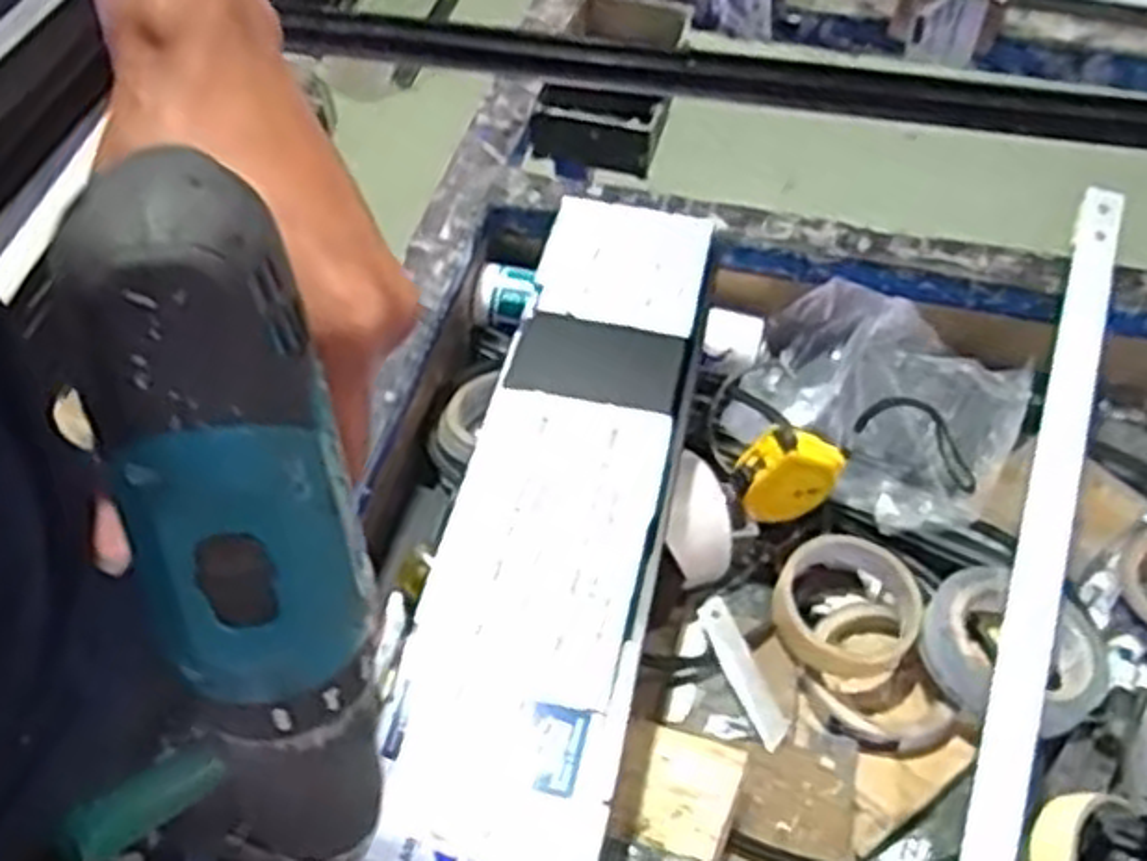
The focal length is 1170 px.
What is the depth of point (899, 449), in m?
0.776
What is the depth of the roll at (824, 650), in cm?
72.0
